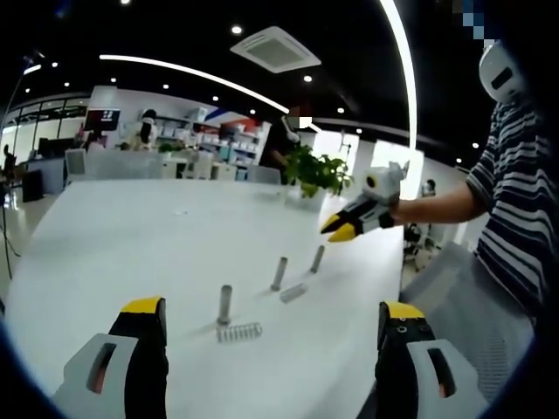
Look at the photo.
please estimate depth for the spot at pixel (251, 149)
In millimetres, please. 5408
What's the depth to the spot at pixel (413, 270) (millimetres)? 2293
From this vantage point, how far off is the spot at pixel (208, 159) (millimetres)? 2693
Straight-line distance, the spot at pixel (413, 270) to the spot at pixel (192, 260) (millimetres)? 3172
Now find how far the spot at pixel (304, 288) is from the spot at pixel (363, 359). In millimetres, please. 163
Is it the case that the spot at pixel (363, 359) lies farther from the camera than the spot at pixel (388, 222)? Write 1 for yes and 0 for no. 0
